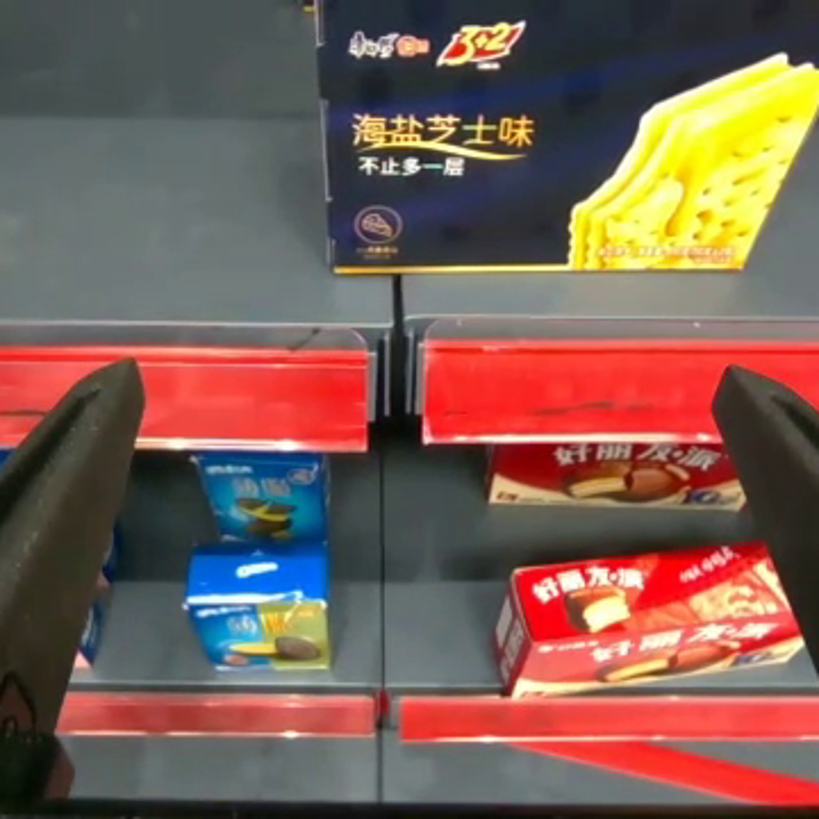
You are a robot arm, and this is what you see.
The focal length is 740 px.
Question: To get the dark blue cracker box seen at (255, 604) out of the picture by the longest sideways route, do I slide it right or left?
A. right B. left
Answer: A

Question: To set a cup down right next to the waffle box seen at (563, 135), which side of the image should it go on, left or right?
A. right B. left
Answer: A

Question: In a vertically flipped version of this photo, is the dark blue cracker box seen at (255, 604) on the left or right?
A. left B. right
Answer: A

